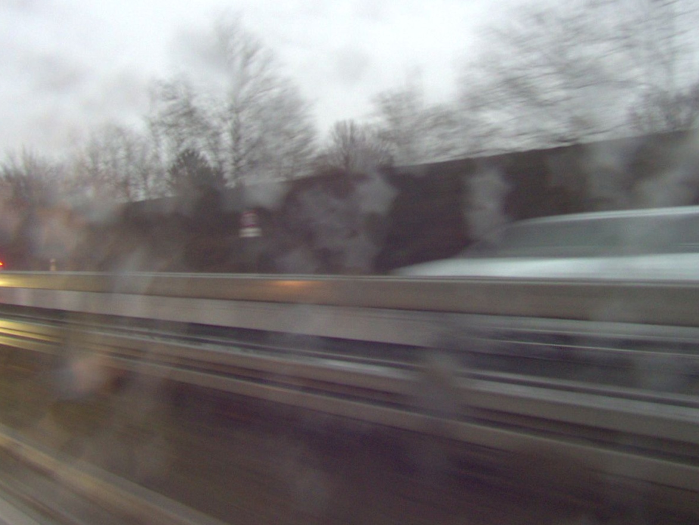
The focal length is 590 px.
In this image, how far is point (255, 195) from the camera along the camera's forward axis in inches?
1447

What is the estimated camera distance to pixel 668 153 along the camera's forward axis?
19.9m

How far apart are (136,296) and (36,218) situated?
54.1m

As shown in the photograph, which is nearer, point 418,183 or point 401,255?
point 401,255

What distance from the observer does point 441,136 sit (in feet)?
78.8

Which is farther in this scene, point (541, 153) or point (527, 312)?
point (541, 153)

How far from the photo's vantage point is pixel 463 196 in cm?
2403

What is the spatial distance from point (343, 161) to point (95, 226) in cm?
2321

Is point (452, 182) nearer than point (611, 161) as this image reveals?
No

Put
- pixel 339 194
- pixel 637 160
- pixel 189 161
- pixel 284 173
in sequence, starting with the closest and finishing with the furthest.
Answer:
1. pixel 637 160
2. pixel 339 194
3. pixel 284 173
4. pixel 189 161

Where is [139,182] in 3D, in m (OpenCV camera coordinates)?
(-15.59, -5.72, 43.56)

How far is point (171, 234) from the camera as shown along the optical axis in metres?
34.8

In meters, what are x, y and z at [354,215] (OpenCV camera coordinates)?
(0.22, -2.00, 25.62)

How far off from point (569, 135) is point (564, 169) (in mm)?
1137

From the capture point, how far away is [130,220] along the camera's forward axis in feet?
138

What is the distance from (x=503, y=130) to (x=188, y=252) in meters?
19.4

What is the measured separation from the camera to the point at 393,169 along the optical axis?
2578 cm

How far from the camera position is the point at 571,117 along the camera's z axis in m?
19.3

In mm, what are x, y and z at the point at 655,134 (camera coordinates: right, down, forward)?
(11173, -4551, 21853)

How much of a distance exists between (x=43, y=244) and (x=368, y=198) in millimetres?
34569

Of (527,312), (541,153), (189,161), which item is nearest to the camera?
(527,312)

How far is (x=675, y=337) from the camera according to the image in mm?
2714

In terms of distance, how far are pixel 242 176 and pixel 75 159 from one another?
65.2 ft
